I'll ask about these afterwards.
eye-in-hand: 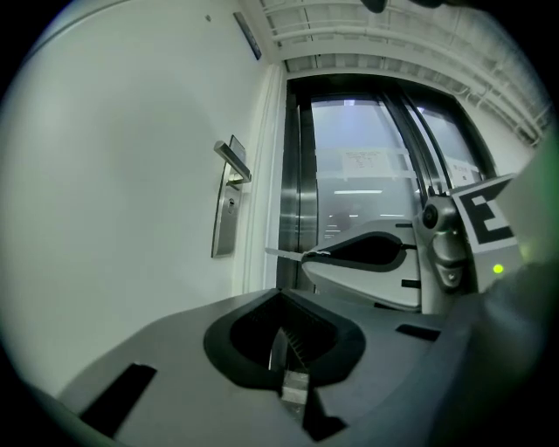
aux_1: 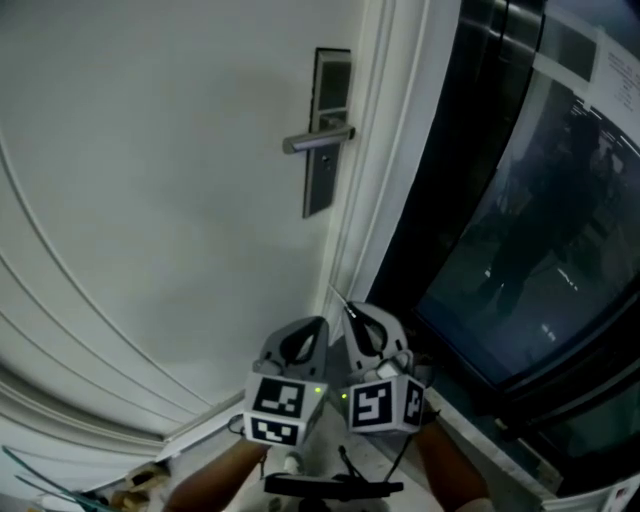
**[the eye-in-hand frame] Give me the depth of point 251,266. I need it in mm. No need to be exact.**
362

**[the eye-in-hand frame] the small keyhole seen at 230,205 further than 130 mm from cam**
Yes

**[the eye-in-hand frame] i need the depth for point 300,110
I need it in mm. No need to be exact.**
885

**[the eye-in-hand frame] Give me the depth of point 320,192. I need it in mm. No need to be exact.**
735

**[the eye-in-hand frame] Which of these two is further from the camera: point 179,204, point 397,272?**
point 179,204

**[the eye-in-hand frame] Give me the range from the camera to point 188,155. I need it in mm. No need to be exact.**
200

